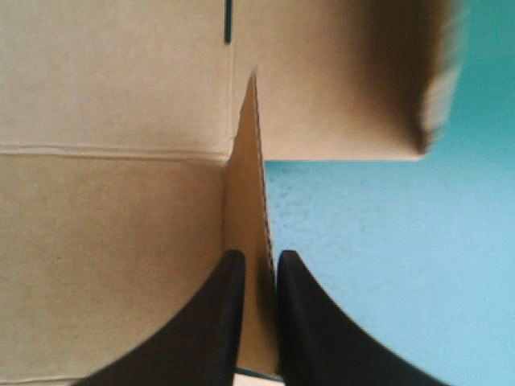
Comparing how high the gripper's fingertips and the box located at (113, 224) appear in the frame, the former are lower.
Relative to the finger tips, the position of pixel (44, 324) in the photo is lower.
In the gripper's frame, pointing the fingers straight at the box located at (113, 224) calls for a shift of 8.1 centimetres to the left and 3.1 centimetres down.
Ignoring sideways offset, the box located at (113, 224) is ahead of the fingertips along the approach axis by 9.3 centimetres.
